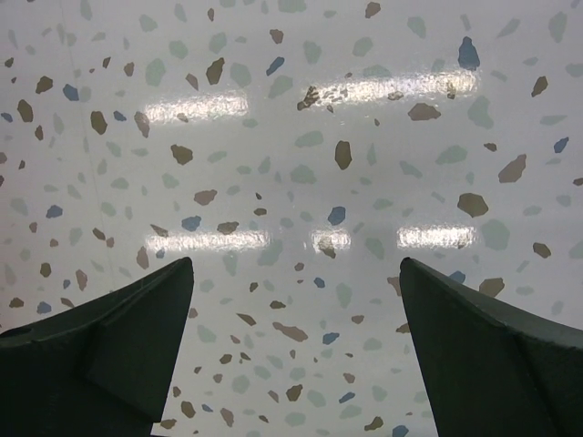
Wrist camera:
Could you figure out which of the spot at pixel column 500, row 238 and the spot at pixel column 469, row 404 is farther away? -> the spot at pixel column 500, row 238
is the spot at pixel column 299, row 108 behind the spot at pixel column 90, row 380 depth-wise
Return a boolean. -> true
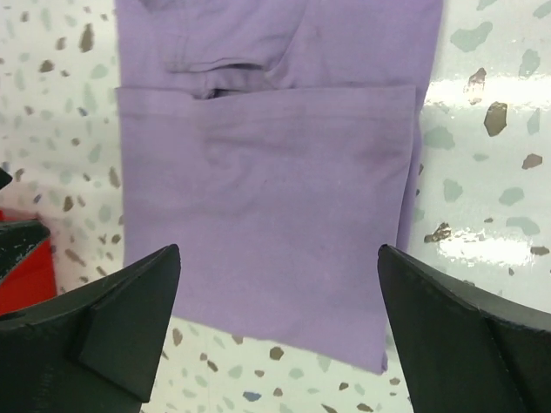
Could you figure out which of the spot at pixel column 57, row 148 and the spot at pixel column 140, row 294 is farther away? -> the spot at pixel column 57, row 148
is the spot at pixel column 8, row 282 behind the spot at pixel column 182, row 26 depth-wise
Return a boolean. -> true
